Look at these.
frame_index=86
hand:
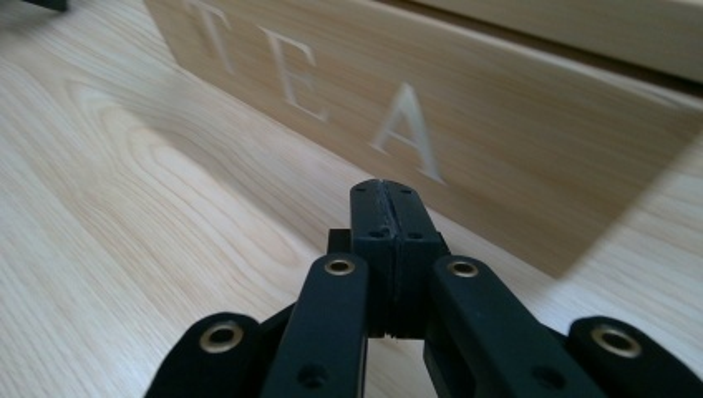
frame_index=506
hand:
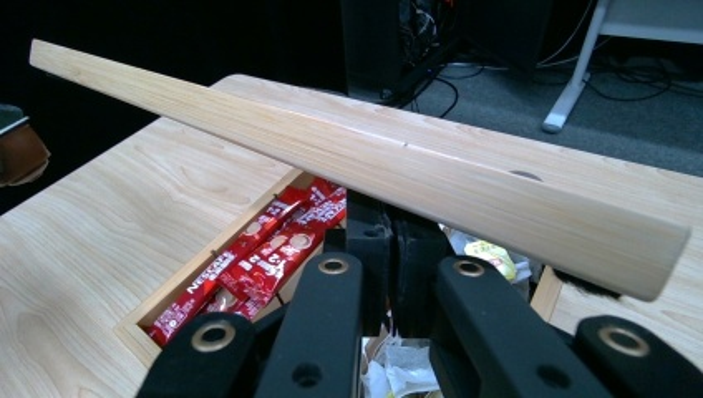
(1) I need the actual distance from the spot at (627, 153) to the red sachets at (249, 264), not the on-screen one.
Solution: 147.7 centimeters.
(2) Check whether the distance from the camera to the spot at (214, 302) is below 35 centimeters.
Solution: Yep.
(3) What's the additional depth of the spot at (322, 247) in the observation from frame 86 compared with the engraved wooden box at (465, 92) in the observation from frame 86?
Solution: 4.5 centimeters.
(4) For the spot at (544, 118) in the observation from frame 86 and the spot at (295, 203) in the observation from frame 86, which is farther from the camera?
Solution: The spot at (295, 203) in the observation from frame 86.
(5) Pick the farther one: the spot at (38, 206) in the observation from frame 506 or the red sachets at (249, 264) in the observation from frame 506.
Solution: The spot at (38, 206) in the observation from frame 506.
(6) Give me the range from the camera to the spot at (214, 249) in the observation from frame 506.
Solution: 27.3 centimeters.
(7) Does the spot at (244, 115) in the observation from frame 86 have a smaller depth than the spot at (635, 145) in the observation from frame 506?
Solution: Yep.
